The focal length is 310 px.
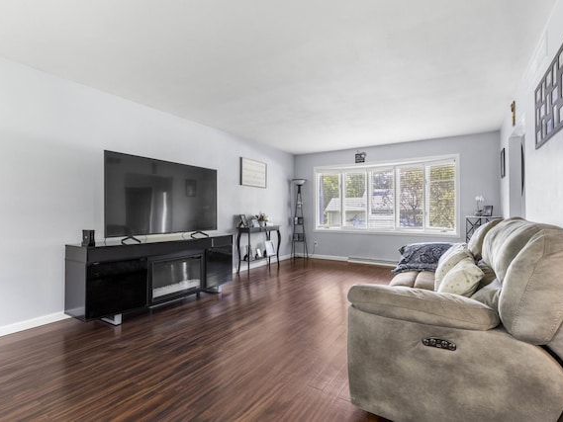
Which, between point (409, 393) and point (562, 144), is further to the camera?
point (562, 144)

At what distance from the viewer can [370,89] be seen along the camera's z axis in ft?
11.0

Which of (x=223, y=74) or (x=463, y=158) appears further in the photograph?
(x=463, y=158)

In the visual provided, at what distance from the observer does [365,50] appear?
8.43ft

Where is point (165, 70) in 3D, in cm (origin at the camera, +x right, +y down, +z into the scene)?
(-110, -134, 298)

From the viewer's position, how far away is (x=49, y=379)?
6.79 feet

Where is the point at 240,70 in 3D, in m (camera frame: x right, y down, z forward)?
(-0.38, -1.33, 2.95)

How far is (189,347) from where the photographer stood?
8.22 feet

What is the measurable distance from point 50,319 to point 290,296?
2508 mm

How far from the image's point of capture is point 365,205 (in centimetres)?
653

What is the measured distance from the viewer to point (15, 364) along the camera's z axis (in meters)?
2.29

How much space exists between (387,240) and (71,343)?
525cm

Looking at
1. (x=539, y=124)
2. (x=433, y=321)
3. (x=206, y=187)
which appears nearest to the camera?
(x=433, y=321)

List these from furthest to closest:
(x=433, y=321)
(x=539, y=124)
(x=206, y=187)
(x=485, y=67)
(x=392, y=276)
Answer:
(x=392, y=276) → (x=206, y=187) → (x=485, y=67) → (x=539, y=124) → (x=433, y=321)

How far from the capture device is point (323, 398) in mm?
1799

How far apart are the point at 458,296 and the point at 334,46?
6.84 ft

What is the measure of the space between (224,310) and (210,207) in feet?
4.90

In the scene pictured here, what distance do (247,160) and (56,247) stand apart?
3.32 m

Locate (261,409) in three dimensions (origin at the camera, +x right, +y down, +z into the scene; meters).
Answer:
(-0.11, 1.10, 1.71)

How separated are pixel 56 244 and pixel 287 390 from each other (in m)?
2.69

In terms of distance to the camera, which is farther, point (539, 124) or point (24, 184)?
point (24, 184)

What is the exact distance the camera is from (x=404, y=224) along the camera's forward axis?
6055 millimetres

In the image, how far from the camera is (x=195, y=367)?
2.19 m
